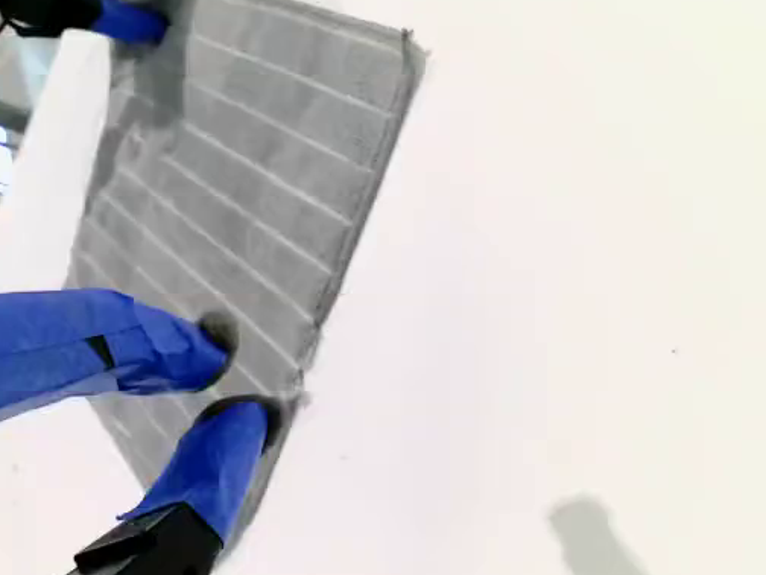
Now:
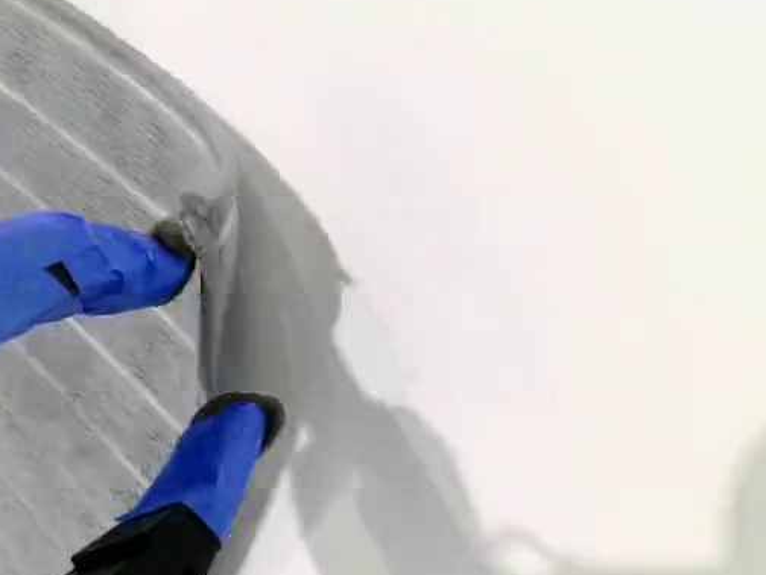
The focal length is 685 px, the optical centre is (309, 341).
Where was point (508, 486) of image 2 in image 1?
[546, 248]
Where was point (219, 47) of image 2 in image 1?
[402, 18]
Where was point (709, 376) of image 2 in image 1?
[658, 153]
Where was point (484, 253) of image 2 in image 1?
[541, 108]
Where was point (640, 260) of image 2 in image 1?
[624, 95]
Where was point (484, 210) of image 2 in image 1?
[543, 83]
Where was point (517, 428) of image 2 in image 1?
[554, 210]
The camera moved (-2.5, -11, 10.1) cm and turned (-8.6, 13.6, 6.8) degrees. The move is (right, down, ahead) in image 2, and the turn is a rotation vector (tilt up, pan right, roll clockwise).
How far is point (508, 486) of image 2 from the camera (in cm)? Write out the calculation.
In image 1: (546, 248)
Lens distortion: small
Without the rotation = (546, 248) rotated by (8.6, -13.6, -6.8) degrees = (361, 130)
Disparity in y = 130 - 486 = -356 px
Pixels from centre = 130 - 341 = -211 px
Depth = (focal length * move down - pixels from centre * move ahead) / disparity = (685 * (-11) - (-211) * 10.1) / (-356) = (-7535 - (-2131.1)) / (-356) = -5403.9 / (-356) = 15.2 cm
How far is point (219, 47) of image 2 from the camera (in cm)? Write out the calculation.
In image 1: (402, 18)
Lens distortion: small
Without the rotation = (402, 18) rotated by (8.6, -13.6, -6.8) degrees = (191, -119)
Disparity in y = -119 - 47 = -166 px
Pixels from centre = -119 - 341 = -460 px
Depth = (focal length * move down - pixels from centre * move ahead) / disparity = (685 * (-11) - (-460) * 10.1) / (-166) = (-7535 - (-4646)) / (-166) = -2889 / (-166) = 17.4 cm
